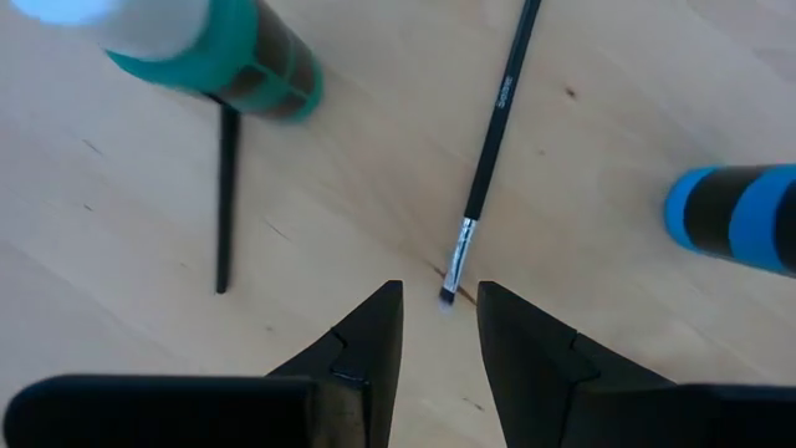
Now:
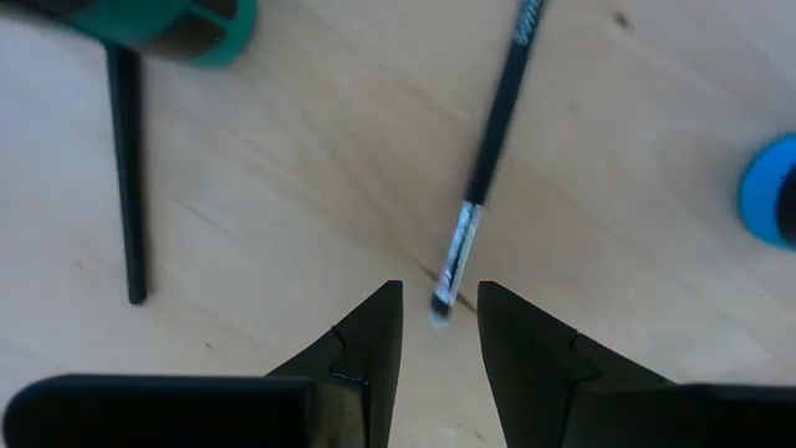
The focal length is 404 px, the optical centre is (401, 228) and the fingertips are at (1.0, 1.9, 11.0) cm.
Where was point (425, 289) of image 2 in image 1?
[435, 284]
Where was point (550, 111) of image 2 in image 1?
[524, 153]
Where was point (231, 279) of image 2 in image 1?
[292, 275]
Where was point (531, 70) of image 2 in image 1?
[510, 125]
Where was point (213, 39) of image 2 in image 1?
[297, 106]
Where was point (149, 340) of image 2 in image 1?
[225, 324]
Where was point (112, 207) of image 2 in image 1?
[209, 221]
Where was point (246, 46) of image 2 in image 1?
[314, 111]
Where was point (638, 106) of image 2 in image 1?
[587, 150]
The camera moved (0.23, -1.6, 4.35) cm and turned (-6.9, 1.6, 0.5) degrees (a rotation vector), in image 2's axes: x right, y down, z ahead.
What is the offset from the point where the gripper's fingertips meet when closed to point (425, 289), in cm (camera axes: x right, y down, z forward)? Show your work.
Match in image 1: (435, 284)
Lens distortion: small
With the camera's turn undone = (435, 284) rotated by (6.9, -1.6, -0.5) degrees = (424, 235)
Parallax in y = 235 − 289 = -54 px
Pixels from centre = 235 − 228 = 7 px
Depth = (focal length × move down − pixels from centre × move ahead) ÷ parallax = (404 × (-1.6) − 7 × 4.35) ÷ (-54) = (-646.4 − 30.45) ÷ (-54) = -676.85 ÷ (-54) = 12.5 cm
Right of the camera = (x − centre x) × depth ÷ focal length = (425 − 401) × 12.5 ÷ 404 = 0.7 cm
Down from the camera = (y − centre y) × depth ÷ focal length = (289 − 228) × 12.5 ÷ 404 = 1.9 cm
Offset = (right, down, depth) − fingertips = (0.7, 1.9, 12.5) − (1.0, 1.9, 11.0) = (-0.3, 0.0, 1.5) cm
If I closed now, would that point be between the fingertips? maybe
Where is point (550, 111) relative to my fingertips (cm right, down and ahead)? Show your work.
Match in image 1: (524, 153)
Lens distortion: small
With the camera's turn undone = (524, 153) rotated by (6.9, -1.6, -0.5) degrees = (514, 101)
Parallax in x = 514 − 550 = -36 px
Pixels from centre = 514 − 401 = 113 px
Depth = (focal length × move right − pixels from centre × move ahead) ÷ parallax = (404 × 0.23 − 113 × 4.35) ÷ (-36) = (92.92 − 491.55) ÷ (-36) = -398.63 ÷ (-36) = 11.1 cm
Right of the camera = (x − centre x) × depth ÷ focal length = (550 − 401) × 11.1 ÷ 404 = 4.1 cm
Down from the camera = (y − centre y) × depth ÷ focal length = (111 − 228) × 11.1 ÷ 404 = -3.2 cm
Offset = (right, down, depth) − fingertips = (4.1, -3.2, 11.1) − (1.0, 1.9, 11.0) = (3.1, -5.1, 0.1) cm
If I closed now, would that point be between the fingertips? no
